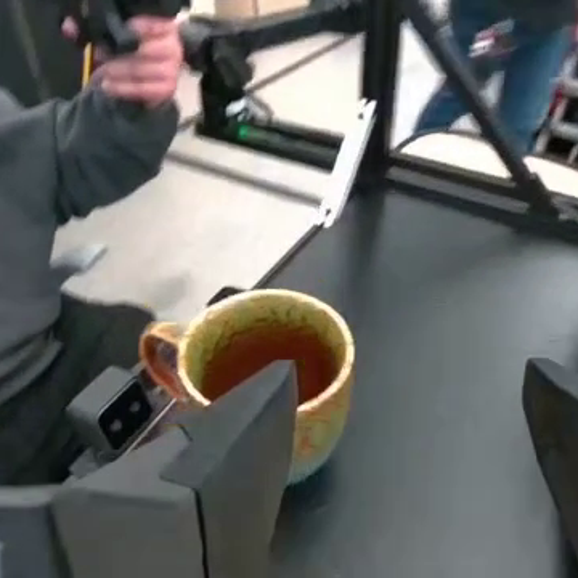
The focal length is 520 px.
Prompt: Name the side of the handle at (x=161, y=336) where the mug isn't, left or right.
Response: left

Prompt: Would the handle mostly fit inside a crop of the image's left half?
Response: yes

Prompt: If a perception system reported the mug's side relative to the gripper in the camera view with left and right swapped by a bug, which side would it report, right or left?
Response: right

